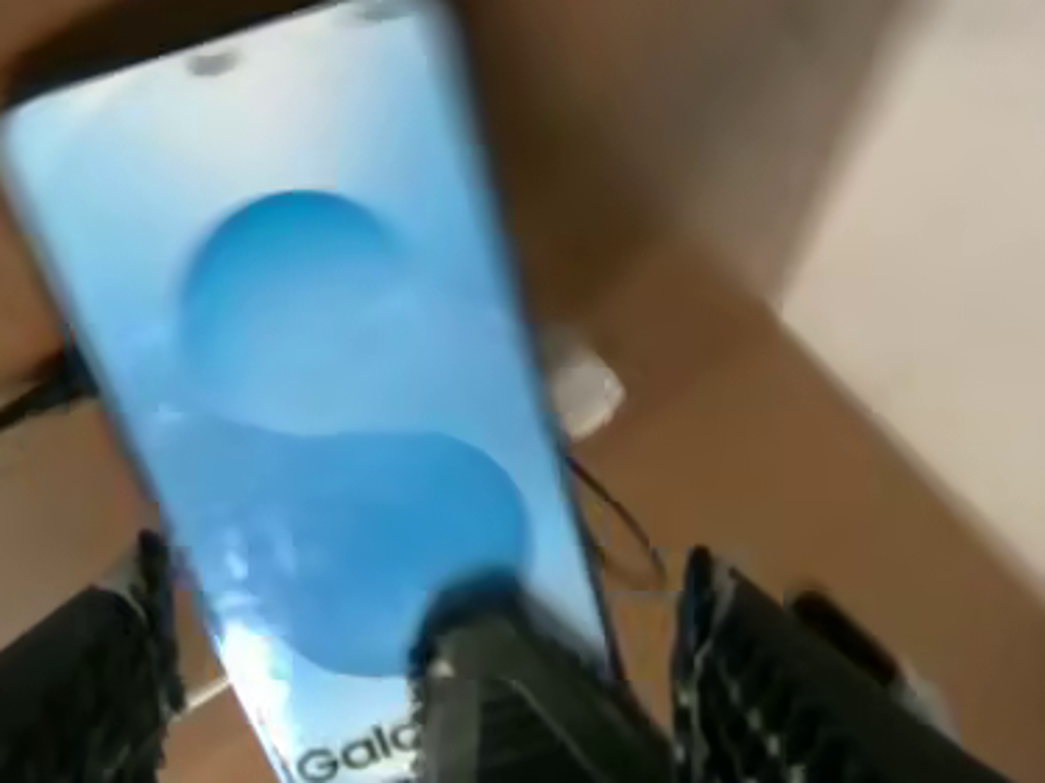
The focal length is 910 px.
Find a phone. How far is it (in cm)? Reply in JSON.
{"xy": [249, 193], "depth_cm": 15.3}
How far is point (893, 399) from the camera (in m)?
0.823
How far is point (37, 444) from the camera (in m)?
0.235
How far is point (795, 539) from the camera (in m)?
0.860
